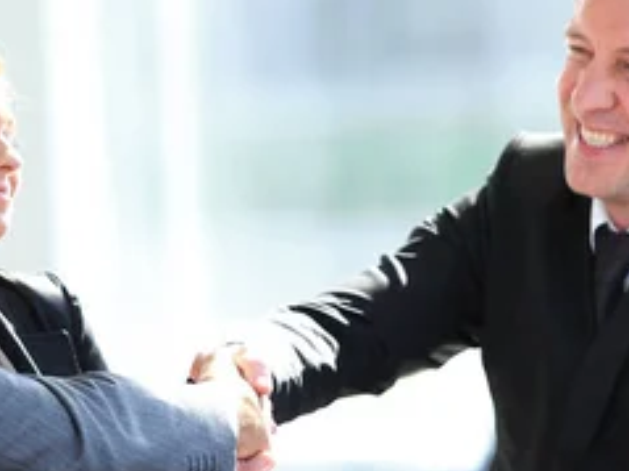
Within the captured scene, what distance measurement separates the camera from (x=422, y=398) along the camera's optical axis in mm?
8775

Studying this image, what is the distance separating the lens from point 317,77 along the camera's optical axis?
38.0 feet

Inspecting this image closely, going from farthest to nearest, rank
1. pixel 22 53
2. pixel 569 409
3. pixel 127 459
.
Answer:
1. pixel 22 53
2. pixel 569 409
3. pixel 127 459

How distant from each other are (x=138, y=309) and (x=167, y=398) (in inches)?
238

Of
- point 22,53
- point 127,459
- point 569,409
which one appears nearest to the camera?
point 127,459

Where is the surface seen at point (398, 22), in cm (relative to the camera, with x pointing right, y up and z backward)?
(21, 52, -1152)

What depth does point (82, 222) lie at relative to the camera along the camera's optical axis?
11.1m

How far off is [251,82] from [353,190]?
37cm

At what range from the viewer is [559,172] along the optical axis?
663 centimetres

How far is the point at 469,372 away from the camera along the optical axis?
9.24 metres

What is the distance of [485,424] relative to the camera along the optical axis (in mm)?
7253

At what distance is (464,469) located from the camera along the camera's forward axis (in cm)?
714

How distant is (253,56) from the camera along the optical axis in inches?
455

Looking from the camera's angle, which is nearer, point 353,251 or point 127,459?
point 127,459

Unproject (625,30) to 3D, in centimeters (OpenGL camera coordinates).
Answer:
(41, 27, -621)

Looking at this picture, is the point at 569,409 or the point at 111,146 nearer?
the point at 569,409

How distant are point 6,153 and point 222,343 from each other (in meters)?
0.51

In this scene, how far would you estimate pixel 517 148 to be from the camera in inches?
269

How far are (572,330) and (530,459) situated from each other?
0.61 ft

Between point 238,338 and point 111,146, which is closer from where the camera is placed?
point 238,338

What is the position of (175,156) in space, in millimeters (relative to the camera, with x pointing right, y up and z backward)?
(-337, 191, -11380)

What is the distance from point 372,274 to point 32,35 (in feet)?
13.2

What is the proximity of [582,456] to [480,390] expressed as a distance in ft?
5.86
